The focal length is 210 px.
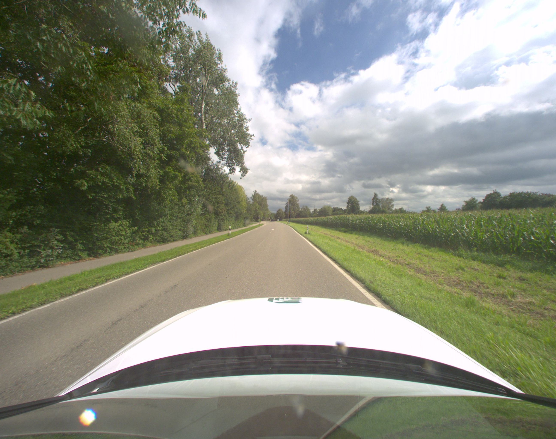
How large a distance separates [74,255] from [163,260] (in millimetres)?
5725

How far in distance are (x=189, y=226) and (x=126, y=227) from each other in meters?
8.56

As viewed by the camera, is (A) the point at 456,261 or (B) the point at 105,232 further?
(B) the point at 105,232

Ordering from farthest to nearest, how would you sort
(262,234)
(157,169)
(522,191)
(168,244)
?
1. (522,191)
2. (262,234)
3. (168,244)
4. (157,169)

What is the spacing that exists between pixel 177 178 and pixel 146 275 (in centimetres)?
1122

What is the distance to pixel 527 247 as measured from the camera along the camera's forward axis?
736 centimetres

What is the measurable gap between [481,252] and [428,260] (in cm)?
226

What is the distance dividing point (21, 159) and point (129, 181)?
338cm

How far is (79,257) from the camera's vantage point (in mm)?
10204

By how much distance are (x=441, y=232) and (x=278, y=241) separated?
9514mm

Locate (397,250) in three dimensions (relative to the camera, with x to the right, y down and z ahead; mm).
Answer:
(5812, 1610, 10497)

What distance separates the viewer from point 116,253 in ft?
40.5

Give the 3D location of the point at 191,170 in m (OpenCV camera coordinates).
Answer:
(-6.26, -3.28, 14.43)

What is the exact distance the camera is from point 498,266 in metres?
6.92

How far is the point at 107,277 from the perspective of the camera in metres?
5.88

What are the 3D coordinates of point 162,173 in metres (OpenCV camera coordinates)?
(-7.16, -2.63, 12.52)

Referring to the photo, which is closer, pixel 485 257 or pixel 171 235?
pixel 485 257

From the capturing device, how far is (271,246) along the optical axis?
460 inches

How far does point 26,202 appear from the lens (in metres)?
8.71

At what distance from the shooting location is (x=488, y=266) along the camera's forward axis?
6.94 metres

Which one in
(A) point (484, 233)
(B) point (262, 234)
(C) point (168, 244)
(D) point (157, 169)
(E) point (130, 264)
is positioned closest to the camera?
(E) point (130, 264)

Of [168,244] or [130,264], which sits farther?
[168,244]

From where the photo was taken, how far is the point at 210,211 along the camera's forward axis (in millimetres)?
29012
